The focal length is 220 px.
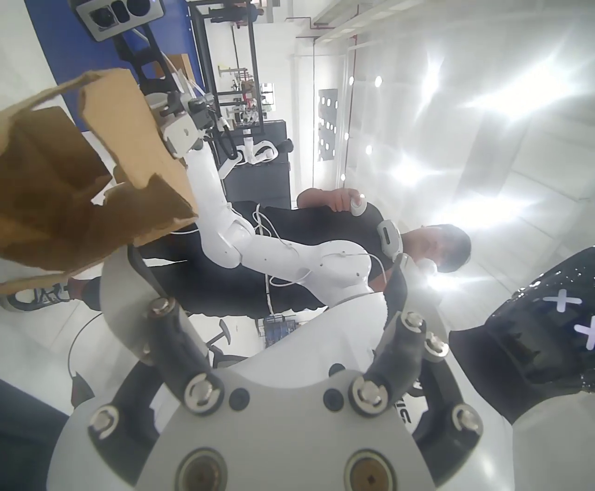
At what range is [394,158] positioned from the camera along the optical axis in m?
5.470

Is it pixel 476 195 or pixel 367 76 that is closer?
pixel 476 195

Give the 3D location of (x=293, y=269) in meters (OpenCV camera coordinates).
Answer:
(0.009, 0.053, 0.484)

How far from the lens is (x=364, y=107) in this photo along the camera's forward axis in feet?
19.670

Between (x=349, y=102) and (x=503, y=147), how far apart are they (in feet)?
13.677

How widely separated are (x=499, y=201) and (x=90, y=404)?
242.32 inches

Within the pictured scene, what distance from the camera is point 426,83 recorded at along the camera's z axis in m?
4.366

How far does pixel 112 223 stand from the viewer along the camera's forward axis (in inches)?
4.61

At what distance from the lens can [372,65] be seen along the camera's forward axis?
18.009 ft

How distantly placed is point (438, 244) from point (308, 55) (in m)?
7.207

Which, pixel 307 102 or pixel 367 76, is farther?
pixel 307 102

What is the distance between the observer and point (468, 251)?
88.6 centimetres

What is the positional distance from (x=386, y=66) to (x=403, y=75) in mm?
611

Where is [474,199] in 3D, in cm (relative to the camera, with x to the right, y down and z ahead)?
(391.2, -95.9, 451.0)

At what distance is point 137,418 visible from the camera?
63 millimetres

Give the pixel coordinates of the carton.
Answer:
[60,185]

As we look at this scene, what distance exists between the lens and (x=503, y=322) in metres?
0.302

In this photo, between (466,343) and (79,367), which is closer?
(466,343)
